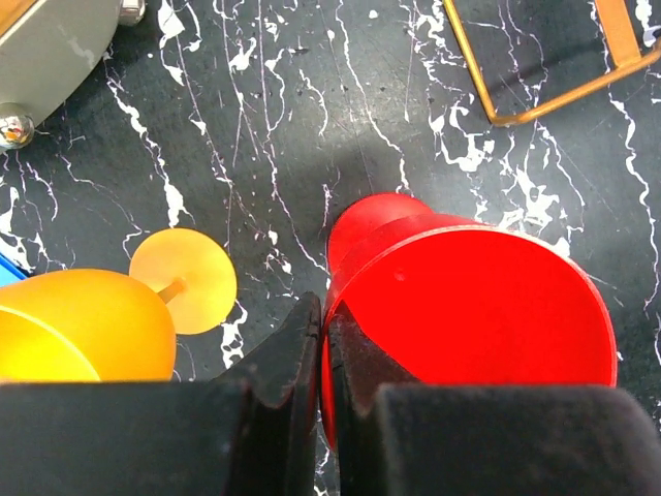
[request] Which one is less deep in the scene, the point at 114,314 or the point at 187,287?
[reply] Should be the point at 114,314.
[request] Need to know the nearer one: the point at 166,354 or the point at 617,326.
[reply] The point at 166,354, it seems.
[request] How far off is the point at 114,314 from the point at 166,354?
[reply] Around 32 mm, point to point.
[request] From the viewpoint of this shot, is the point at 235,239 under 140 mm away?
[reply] No
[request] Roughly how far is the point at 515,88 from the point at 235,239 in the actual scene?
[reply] My estimate is 196 mm.
